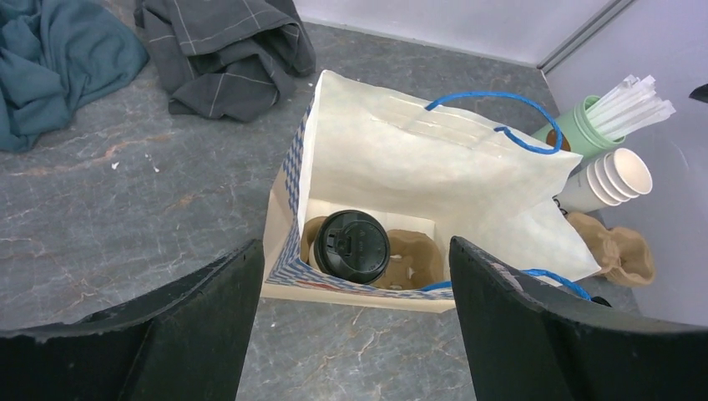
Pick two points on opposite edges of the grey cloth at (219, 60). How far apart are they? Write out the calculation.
True size ≈ 23.1 cm
Edge pixels: (154, 60), (314, 60)
Apparent size = 314 - 154 = 160 px
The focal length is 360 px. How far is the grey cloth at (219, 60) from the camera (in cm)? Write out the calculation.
Distance from the camera = focal length · true size / apparent size = 360 · 23.1 / 160 = 52.0 cm
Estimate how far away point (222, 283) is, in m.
0.103
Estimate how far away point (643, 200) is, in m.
0.759
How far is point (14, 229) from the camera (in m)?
0.397
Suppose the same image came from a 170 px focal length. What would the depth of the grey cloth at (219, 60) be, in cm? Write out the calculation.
Distance from the camera = focal length · true size / apparent size = 170 · 23.1 / 160 = 24.5 cm
